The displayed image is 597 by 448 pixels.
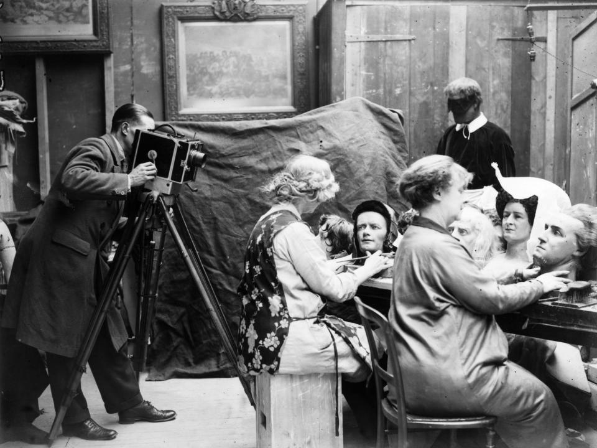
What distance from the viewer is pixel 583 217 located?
3098 mm

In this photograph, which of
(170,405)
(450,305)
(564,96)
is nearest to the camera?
(450,305)

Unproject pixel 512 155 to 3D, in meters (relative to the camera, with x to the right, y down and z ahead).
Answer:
(1.46, -0.47, 4.85)

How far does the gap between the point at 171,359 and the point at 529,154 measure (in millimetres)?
3085

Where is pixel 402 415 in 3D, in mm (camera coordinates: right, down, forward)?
(358, 661, 2453)

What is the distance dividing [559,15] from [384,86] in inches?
54.5

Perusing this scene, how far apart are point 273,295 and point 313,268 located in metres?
0.21

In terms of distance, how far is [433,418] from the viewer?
2492 millimetres

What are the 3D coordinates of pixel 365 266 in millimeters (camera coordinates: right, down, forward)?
(303, 193, 3217)

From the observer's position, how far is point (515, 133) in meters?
5.45

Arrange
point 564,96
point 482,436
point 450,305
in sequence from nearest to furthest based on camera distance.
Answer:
1. point 450,305
2. point 482,436
3. point 564,96

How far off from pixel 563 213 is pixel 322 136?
2.07 m

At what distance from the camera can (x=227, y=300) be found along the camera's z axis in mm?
4715

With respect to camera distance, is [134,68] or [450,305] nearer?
[450,305]

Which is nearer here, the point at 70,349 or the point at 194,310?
the point at 70,349

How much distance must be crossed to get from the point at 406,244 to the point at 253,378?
46.7 inches

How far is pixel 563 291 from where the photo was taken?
2.62 meters

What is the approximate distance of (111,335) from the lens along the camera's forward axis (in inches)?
145

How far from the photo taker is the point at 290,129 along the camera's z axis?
15.9 ft

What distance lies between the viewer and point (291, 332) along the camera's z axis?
3004 millimetres

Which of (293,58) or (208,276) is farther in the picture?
(293,58)

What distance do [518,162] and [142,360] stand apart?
3.25 m

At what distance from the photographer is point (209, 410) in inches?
159
